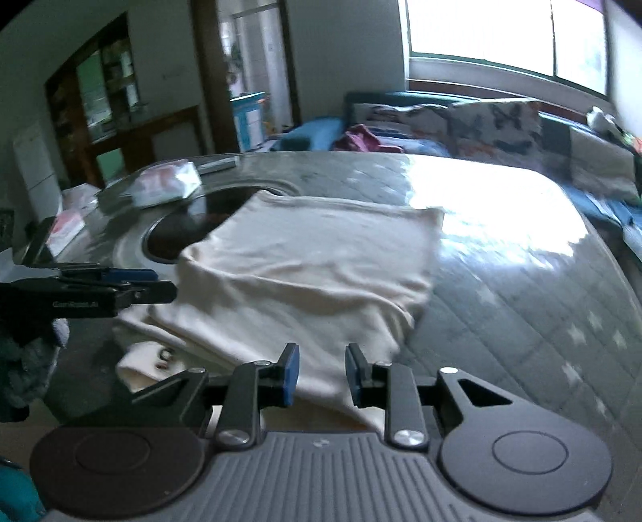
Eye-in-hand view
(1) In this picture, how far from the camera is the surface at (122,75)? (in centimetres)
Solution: 209.3 centimetres.
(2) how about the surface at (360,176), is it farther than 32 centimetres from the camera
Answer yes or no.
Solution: Yes.
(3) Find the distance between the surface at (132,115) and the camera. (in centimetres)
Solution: 193.9 centimetres.
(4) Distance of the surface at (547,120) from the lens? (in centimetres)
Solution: 126.0 centimetres.
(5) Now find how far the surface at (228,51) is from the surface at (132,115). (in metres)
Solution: 1.569 metres.
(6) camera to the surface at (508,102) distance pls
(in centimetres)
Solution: 126.6 centimetres.
